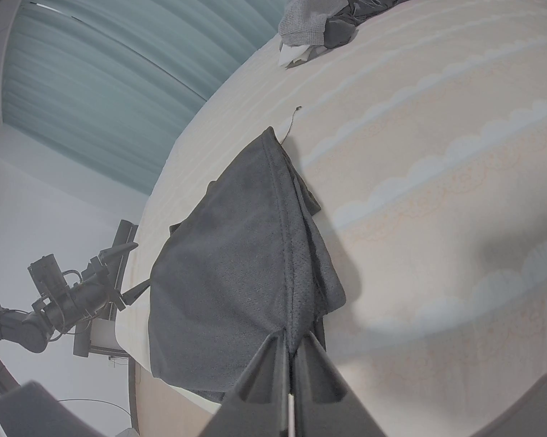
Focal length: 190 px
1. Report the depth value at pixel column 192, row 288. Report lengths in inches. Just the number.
7.3
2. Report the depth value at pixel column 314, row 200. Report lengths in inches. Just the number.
5.4
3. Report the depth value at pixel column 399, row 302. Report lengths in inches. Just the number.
2.9
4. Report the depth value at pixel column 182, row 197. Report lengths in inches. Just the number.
16.3
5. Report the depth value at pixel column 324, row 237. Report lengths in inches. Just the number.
4.7
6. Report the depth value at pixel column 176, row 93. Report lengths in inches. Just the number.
52.3
